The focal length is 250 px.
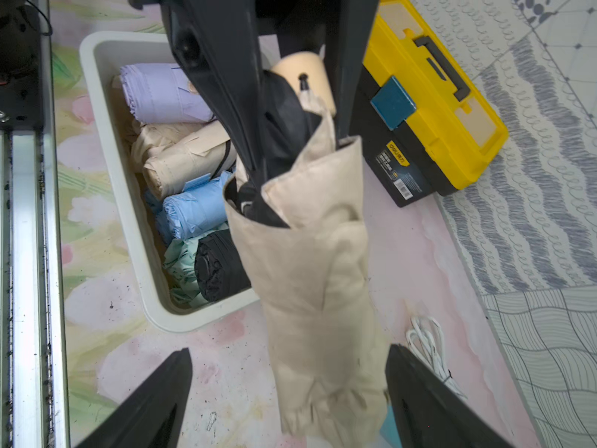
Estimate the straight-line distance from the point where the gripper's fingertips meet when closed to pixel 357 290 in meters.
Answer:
0.037

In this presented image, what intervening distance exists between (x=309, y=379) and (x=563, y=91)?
0.617 metres

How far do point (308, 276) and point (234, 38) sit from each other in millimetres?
77

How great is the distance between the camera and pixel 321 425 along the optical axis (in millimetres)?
109

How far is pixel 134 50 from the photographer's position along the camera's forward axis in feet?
0.857

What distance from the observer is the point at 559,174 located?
459 mm

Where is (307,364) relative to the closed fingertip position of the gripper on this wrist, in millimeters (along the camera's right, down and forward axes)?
(8, 4, 7)

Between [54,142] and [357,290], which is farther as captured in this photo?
[54,142]

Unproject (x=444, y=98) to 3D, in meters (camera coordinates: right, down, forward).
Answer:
(0.240, -0.194, 0.422)

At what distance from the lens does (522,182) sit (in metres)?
0.504

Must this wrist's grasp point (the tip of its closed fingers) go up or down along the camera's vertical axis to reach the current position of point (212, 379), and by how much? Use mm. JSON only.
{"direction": "down", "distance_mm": 134}

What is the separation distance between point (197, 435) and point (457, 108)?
1.897 feet

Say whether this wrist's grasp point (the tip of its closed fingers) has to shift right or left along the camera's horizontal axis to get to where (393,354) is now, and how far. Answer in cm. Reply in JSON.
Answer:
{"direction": "right", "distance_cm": 3.8}

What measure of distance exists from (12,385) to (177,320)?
0.715ft

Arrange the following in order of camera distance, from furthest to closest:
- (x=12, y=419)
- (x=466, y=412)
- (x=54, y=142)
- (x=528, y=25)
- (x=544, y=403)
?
(x=544, y=403) → (x=528, y=25) → (x=54, y=142) → (x=12, y=419) → (x=466, y=412)

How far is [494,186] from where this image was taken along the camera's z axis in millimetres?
545

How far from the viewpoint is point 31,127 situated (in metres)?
0.307

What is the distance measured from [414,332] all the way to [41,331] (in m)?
0.523

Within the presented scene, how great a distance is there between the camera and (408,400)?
0.083m

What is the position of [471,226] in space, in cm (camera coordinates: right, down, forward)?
(39.5, 0.5, 59.6)

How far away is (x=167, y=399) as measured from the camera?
7.8cm

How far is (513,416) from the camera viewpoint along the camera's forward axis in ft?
1.669

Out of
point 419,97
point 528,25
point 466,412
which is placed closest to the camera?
point 466,412

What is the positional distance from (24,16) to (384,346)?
58.4cm

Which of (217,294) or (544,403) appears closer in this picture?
(217,294)

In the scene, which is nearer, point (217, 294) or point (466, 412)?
point (466, 412)

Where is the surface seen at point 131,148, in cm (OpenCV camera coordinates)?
(-21.6, -9.1, 31.1)
